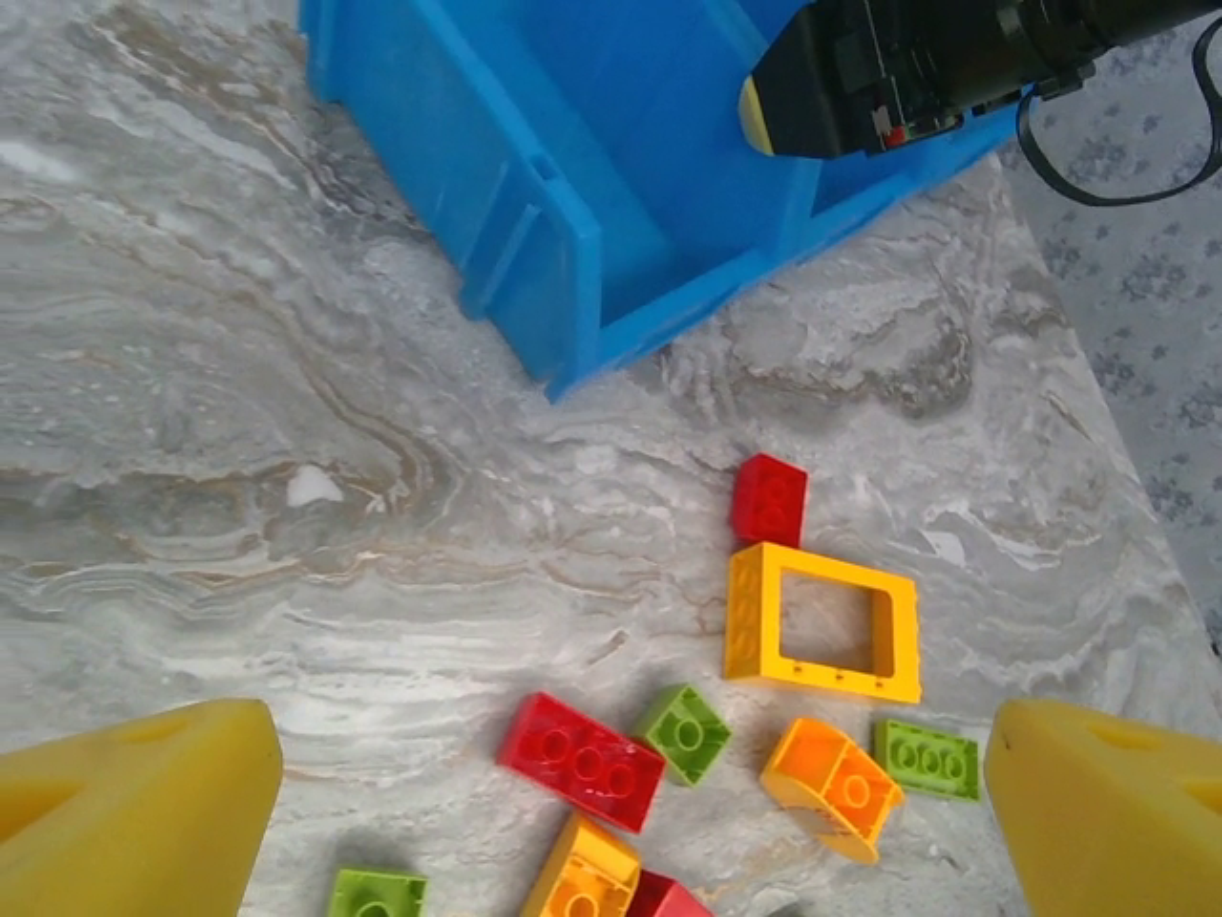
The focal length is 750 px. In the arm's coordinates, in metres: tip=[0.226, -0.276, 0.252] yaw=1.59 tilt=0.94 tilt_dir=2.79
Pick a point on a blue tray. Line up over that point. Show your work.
Blue tray: at (562, 142)
Spot straight below the gripper: (366, 765)
Error right in the picture ≈ 0.063 m
Error up in the picture ≈ 0.329 m
Picture right, in the arm's axes = (cos(yaw), sin(yaw)) = (cos(1.59), sin(1.59)) = (-0.019, 1.000)
Picture up, in the arm's axes = (-sin(yaw), cos(yaw)) = (-1.000, -0.019)
Move = error right × picture right + error up × picture up = 0.063 × (-0.019, 1.000) + 0.329 × (-1.000, -0.019) = (-0.330, 0.057) m
Target = tip + move = (0.226, -0.276) + (-0.330, 0.057) = (-0.104, -0.219) m
Length of the move = √((-0.330)² + 0.057²) = 0.335 m
Lined up before moving (within 0.02 m)? 0.335 ≥ 0.02, so no
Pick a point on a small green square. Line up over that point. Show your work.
Small green square: at (680, 726)
Spot straight below the gripper: (366, 765)
Error right in the picture ≈ 0.131 m
Error up in the picture ≈ 0.016 m
Picture right, in the arm's axes = (cos(yaw), sin(yaw)) = (cos(1.59), sin(1.59)) = (-0.019, 1.000)
Picture up, in the arm's axes = (-sin(yaw), cos(yaw)) = (-1.000, -0.019)
Move = error right × picture right + error up × picture up = 0.131 × (-0.019, 1.000) + 0.016 × (-1.000, -0.019) = (-0.018, 0.131) m
Target = tip + move = (0.226, -0.276) + (-0.018, 0.131) = (0.208, -0.145) m
Length of the move = √((-0.018)² + 0.131²) = 0.132 m
Lined up before moving (within 0.02 m)? 0.132 ≥ 0.02, so no
